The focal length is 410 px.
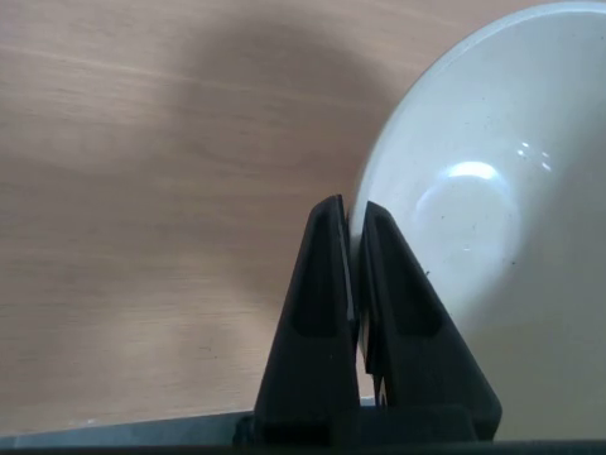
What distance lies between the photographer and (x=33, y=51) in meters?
0.175

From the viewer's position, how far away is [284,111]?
20.5cm

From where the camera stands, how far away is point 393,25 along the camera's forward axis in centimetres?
23.9

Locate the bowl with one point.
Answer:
(549, 215)

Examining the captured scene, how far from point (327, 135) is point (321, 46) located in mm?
51

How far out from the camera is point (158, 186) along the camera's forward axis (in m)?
0.178

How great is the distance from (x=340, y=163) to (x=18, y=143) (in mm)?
138

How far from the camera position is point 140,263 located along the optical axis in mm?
174

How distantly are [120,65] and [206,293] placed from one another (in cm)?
10.8

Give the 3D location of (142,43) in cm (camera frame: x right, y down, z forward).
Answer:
(-7.3, -8.4, 19.0)

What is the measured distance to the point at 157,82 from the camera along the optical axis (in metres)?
0.188

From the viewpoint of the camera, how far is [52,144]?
0.168 meters

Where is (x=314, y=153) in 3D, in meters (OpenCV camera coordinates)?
(0.006, -0.037, 0.206)

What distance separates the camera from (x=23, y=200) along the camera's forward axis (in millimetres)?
162

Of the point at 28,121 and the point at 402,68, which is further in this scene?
the point at 402,68

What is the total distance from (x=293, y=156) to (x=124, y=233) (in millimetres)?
84

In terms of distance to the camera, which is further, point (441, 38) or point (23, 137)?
point (441, 38)
